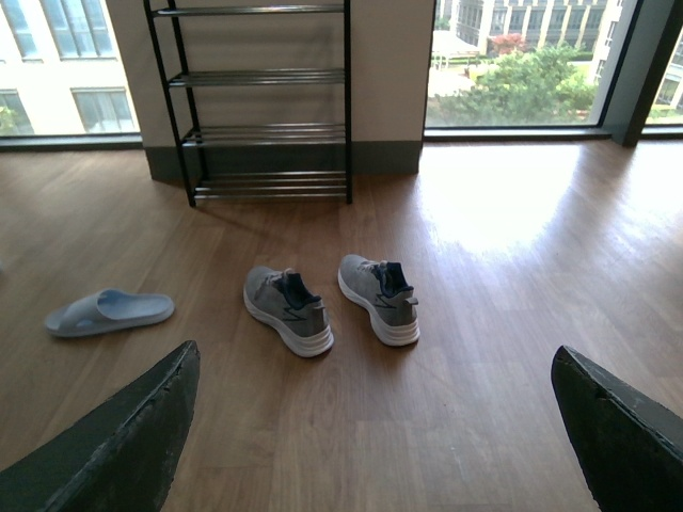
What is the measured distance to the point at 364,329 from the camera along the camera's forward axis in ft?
2.78

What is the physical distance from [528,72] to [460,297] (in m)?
1.23

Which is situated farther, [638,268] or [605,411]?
[638,268]

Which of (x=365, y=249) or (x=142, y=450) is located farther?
(x=365, y=249)

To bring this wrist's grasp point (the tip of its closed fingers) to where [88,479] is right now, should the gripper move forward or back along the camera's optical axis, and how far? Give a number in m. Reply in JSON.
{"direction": "back", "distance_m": 0.039}

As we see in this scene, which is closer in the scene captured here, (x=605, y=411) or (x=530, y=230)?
(x=605, y=411)

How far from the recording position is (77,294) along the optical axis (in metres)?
0.94

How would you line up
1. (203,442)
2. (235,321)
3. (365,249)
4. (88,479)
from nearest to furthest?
(88,479) < (203,442) < (235,321) < (365,249)

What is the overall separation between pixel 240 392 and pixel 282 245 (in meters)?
0.48

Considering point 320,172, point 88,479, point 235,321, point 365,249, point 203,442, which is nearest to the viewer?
point 88,479

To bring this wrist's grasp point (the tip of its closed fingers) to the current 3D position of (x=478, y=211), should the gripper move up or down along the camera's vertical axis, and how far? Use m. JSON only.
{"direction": "up", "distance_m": 0.172}

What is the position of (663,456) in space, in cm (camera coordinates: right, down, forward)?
(5.2, 3.2, 6.8)

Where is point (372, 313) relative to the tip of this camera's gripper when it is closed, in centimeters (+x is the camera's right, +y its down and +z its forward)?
(5.1, 7.5, 70.4)

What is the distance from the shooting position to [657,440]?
0.07 metres

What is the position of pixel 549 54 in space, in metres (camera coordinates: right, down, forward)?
(0.814, -0.811, 1.653)

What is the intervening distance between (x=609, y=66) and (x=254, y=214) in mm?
1499

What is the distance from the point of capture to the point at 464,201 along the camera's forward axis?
133.8 cm

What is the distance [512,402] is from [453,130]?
1419mm

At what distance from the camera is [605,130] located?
1.74 m

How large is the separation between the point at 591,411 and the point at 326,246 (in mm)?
1036

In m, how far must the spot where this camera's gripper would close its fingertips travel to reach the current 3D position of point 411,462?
0.59

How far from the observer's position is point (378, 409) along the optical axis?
0.69 m

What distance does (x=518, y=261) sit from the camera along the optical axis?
3.419 ft

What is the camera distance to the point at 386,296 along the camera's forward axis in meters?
0.78

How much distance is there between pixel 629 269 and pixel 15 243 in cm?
157.7

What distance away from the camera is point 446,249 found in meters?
1.09

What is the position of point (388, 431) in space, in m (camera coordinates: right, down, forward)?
(0.073, 0.264, 0.656)
